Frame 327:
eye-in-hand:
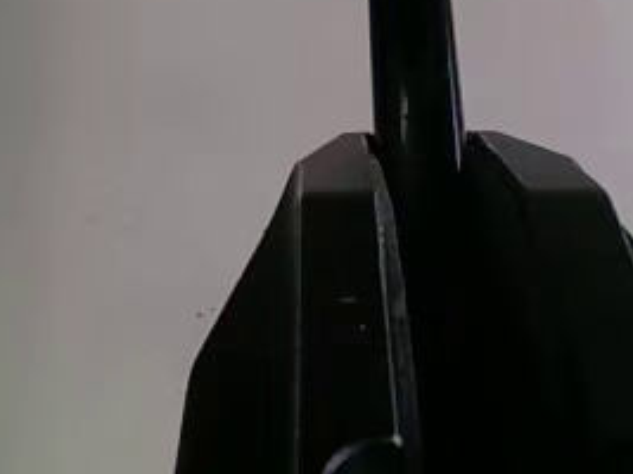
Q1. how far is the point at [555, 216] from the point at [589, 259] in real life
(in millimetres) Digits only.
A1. 5

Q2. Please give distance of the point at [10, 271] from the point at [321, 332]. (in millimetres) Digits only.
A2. 103

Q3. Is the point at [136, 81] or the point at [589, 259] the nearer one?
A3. point at [589, 259]

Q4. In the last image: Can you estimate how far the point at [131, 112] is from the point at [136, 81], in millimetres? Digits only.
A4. 6

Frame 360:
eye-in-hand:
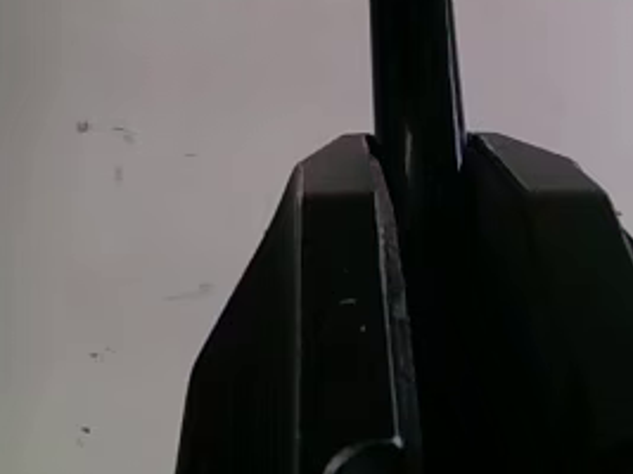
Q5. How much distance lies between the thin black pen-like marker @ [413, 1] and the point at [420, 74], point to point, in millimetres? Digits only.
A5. 8

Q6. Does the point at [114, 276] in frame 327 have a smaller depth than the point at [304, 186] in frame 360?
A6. no

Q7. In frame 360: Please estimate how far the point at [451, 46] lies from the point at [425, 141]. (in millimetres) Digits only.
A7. 12

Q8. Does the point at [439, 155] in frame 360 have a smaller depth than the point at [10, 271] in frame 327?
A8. yes

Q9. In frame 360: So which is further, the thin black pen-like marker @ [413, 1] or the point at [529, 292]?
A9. thin black pen-like marker @ [413, 1]

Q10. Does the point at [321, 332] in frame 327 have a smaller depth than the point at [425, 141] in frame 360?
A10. yes

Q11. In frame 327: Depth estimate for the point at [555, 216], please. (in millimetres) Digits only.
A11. 73

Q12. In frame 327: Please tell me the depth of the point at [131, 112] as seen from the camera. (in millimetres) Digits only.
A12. 168

